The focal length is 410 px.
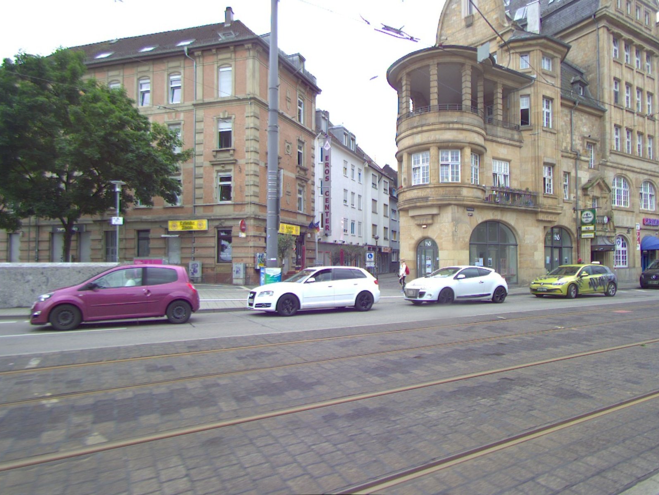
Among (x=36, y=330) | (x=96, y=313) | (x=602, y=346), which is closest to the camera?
(x=602, y=346)

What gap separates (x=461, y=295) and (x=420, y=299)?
158cm

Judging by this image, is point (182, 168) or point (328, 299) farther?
point (182, 168)

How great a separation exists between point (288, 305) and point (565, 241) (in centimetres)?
2422

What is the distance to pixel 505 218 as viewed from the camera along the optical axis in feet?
77.5

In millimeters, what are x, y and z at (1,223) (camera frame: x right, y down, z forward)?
(-21492, -1490, 27206)

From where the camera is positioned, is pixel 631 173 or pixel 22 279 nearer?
pixel 22 279

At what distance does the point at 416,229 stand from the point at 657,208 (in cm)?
2512

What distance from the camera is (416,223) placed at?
2284cm

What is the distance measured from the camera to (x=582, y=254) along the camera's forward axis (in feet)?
90.1

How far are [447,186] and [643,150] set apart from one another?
77.8 ft

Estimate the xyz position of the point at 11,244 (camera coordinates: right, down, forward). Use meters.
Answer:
(-25.24, -0.19, 32.91)

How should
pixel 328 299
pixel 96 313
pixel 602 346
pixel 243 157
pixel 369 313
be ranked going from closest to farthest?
1. pixel 602 346
2. pixel 96 313
3. pixel 369 313
4. pixel 328 299
5. pixel 243 157

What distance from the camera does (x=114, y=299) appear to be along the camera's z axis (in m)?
9.52

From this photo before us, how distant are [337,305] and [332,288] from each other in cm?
152

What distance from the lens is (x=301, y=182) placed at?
3340 cm

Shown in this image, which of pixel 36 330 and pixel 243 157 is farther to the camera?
pixel 243 157

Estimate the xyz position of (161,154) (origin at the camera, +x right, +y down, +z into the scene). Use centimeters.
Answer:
(-856, -457, 2096)

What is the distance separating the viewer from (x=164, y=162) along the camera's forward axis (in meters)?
20.0

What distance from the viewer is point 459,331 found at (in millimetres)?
7716

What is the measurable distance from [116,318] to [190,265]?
57.7ft

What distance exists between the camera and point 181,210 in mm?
28582

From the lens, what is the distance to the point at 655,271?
2431 centimetres
